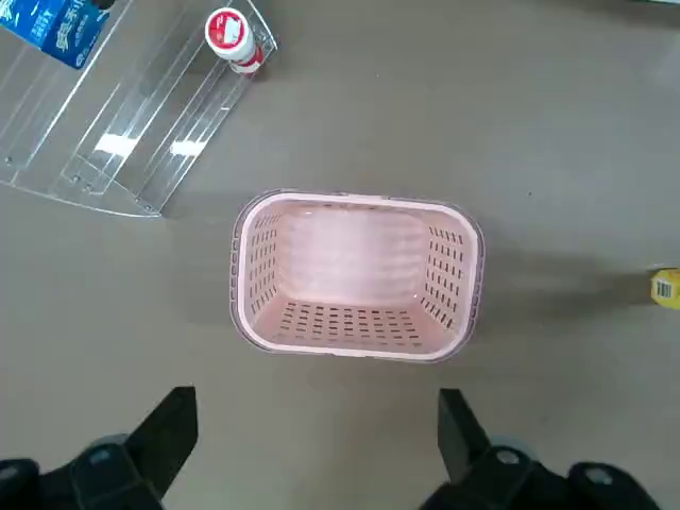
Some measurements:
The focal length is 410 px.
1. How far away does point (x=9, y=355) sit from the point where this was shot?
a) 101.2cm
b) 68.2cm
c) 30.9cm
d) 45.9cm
b)
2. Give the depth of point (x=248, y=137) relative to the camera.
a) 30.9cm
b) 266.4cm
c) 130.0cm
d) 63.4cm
d)
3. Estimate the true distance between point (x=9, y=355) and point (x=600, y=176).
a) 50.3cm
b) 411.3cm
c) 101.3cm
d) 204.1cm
c)
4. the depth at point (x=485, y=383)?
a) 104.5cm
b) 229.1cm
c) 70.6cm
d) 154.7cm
c)
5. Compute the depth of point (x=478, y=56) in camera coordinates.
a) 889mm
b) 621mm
b)
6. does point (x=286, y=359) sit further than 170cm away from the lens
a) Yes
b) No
b)
